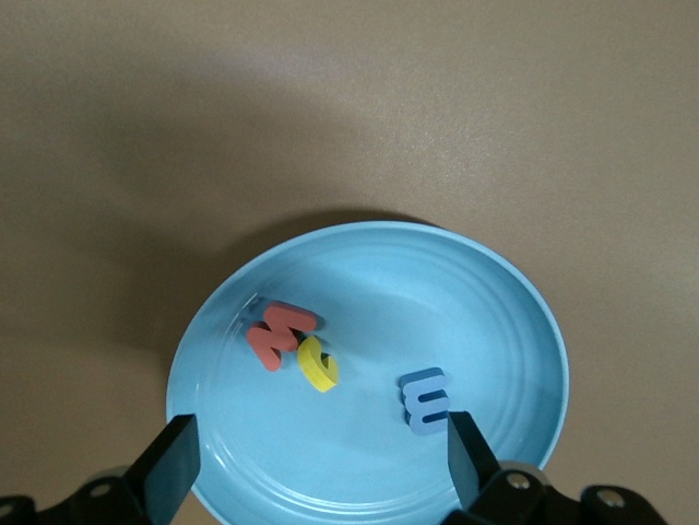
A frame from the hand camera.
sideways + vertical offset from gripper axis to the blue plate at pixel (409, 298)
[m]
right 0.039 m, up 0.038 m
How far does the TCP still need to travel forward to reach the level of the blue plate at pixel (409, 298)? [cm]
4.9 cm
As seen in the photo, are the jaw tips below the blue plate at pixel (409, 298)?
yes
